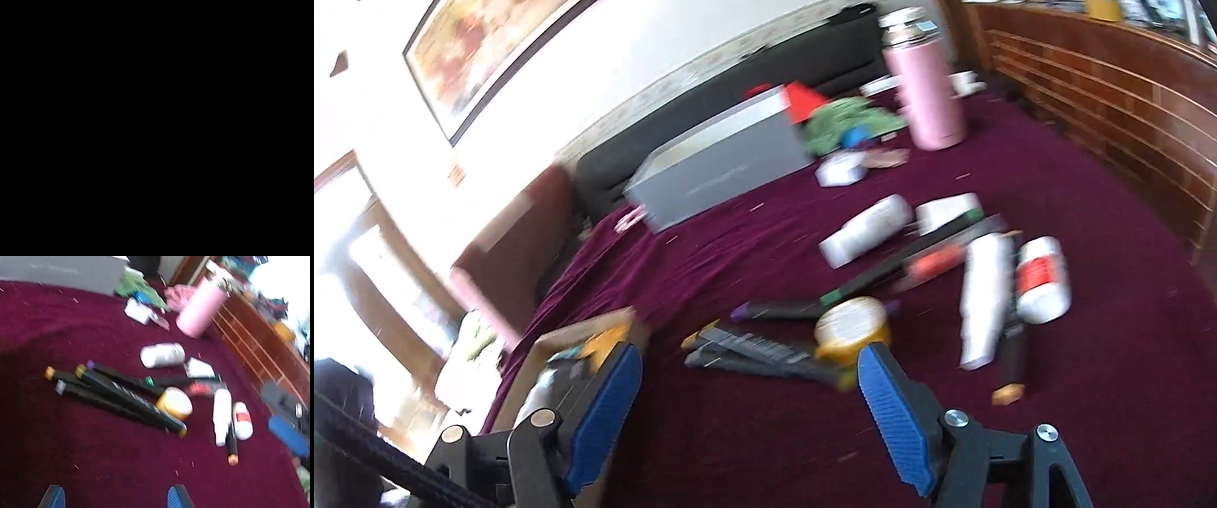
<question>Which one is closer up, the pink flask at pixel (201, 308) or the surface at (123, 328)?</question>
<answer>the surface at (123, 328)</answer>
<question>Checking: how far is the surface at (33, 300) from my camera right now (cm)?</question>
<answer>37.2 cm</answer>
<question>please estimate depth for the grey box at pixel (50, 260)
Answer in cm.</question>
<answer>39.6 cm</answer>
